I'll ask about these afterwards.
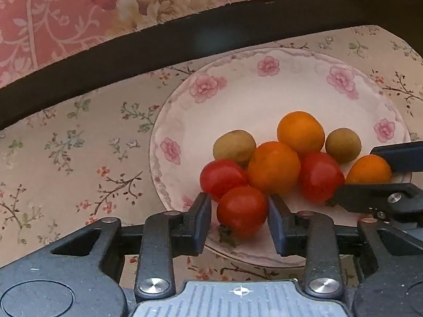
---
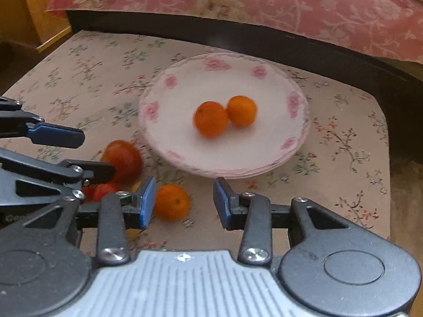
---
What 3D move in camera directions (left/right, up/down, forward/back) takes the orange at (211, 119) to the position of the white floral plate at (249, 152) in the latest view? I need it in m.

0.039 m to the right / 0.033 m down / 0.001 m back

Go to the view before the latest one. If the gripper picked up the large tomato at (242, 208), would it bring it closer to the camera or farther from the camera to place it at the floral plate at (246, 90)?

farther

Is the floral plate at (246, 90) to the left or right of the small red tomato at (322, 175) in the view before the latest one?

left

